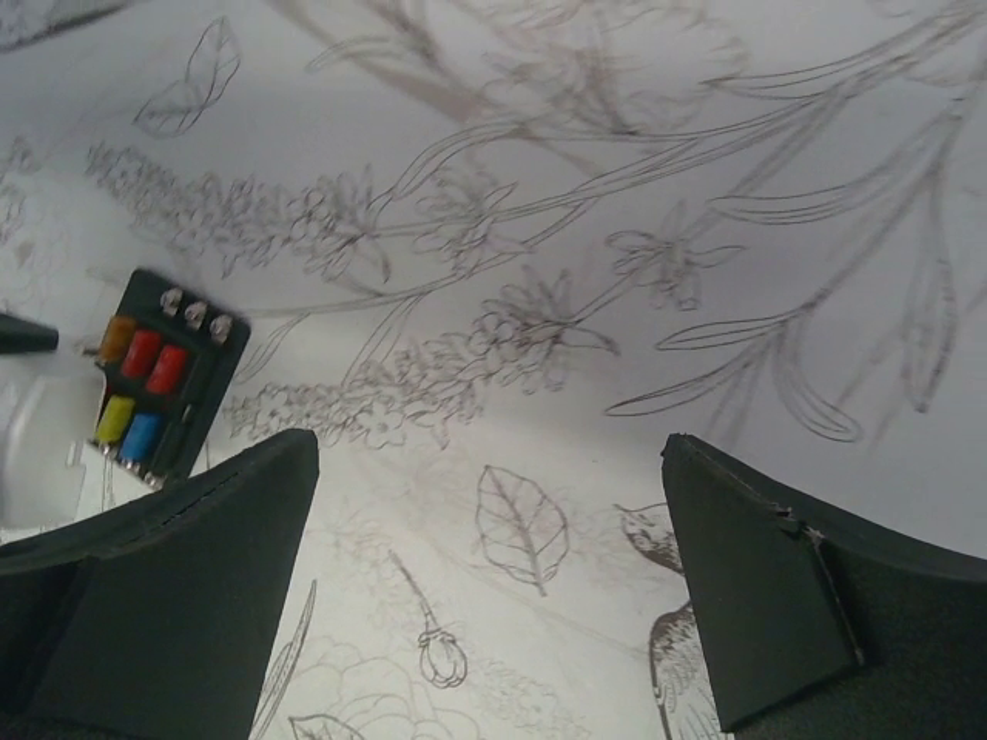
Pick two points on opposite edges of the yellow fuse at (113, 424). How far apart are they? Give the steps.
Real size ≈ 2.0 cm
Opposite edges: (105, 443), (124, 399)
Size in pixels = √((124 − 105)² + (443 − 399)²) = 48 px
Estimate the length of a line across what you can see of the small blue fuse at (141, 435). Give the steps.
Real size ≈ 2.3 cm
Opposite edges: (128, 466), (151, 414)
Size in pixels = √((151 − 128)² + (466 − 414)²) = 57 px
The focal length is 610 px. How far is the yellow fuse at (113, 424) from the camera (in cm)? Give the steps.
Distance from the camera = focal length × real size ÷ size in pixels = 610 × 2.0 ÷ 48 = 25.4 cm
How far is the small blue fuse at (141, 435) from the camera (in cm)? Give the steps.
Distance from the camera = focal length × real size ÷ size in pixels = 610 × 2.3 ÷ 57 = 24.6 cm
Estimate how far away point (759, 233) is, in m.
0.21
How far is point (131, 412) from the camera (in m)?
0.25
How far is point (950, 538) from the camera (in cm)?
18.5
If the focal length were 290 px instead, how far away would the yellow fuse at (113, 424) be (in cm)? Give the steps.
Distance from the camera = focal length × real size ÷ size in pixels = 290 × 2.0 ÷ 48 = 12.1 cm
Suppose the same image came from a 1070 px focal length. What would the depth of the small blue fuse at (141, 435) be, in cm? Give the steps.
Distance from the camera = focal length × real size ÷ size in pixels = 1070 × 2.3 ÷ 57 = 43.2 cm
